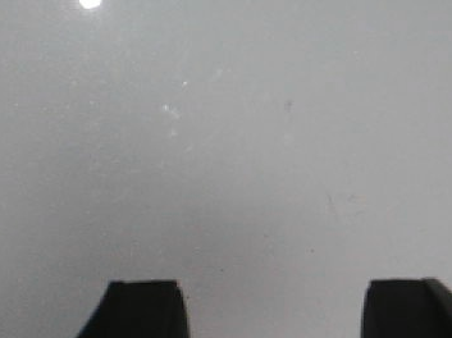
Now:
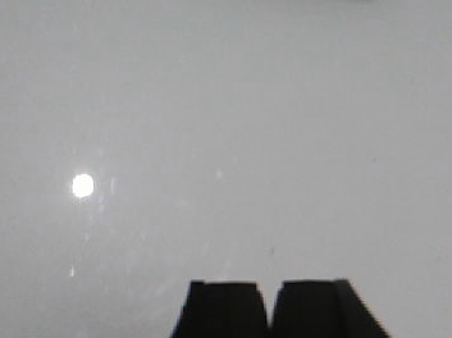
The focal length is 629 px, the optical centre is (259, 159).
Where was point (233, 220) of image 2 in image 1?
[244, 68]
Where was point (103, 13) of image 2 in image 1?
out of view
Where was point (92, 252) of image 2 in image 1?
[83, 103]
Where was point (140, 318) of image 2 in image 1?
[139, 178]
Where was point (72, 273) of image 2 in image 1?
[60, 127]
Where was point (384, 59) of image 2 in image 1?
out of view
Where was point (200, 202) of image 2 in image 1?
[205, 46]
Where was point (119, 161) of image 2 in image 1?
out of view
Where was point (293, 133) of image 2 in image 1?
out of view
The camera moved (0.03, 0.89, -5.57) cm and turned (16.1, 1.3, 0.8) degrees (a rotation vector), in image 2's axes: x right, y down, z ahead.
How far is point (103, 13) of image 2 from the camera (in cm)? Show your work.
Match in image 1: out of view, so can't triangulate
Estimated depth ≈ 50.8 cm
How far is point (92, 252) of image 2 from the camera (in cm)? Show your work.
Match in image 1: (83, 103)
Lens distortion: small
Without the rotation = (83, 103) rotated by (-16.1, -1.3, -0.8) degrees = (65, 284)
Parallax in y = 284 − 252 = 32 px
Pixels from centre = 284 − 159 = 125 px
Depth = (focal length × move down − pixels from centre × move ahead) / parallax = (629 × 0.89 − 125 × (-5.57)) / 32 = (559.81 − (-696.25)) / 32 = 1256.06 / 32 = 39.3 cm
